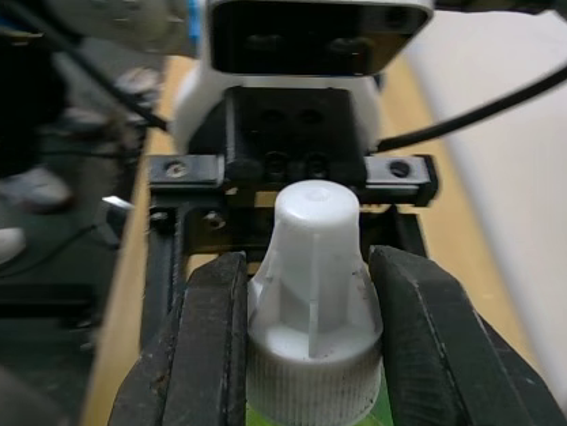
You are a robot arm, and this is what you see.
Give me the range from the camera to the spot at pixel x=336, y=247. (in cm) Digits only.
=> 8.3
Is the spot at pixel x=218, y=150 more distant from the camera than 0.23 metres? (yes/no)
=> No.
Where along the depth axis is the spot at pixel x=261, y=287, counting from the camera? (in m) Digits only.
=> 0.091
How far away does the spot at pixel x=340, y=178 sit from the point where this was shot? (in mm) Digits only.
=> 133
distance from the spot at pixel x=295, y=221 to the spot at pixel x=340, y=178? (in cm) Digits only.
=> 5.2
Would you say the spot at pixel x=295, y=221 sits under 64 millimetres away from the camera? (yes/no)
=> No.
